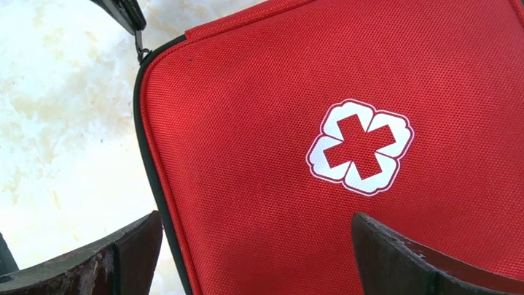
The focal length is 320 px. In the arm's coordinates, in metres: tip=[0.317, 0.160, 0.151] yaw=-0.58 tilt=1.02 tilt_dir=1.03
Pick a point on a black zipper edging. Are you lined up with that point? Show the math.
Black zipper edging: pixel (144, 149)
Going straight down, the gripper lands at: (261, 221)
Gap right in the image ≈ -0.077 m
Gap up in the image ≈ 0.046 m
Image right, in the arm's axes = (cos(yaw), sin(yaw)) = (cos(-0.58), sin(-0.58)) = (0.836, -0.548)
Image up, in the arm's axes = (-sin(yaw), cos(yaw)) = (0.548, 0.836)
Move = gap right × image right + gap up × image up = -0.077 × (0.836, -0.548) + 0.046 × (0.548, 0.836) = (-0.039, 0.081) m
Target = tip + move = (0.317, 0.160) + (-0.039, 0.081) = (0.278, 0.241) m
Distance to move = √((-0.039)² + 0.081²) = 0.090 m
Lined up (within 0.02 m)? 0.090 ≥ 0.02, so no
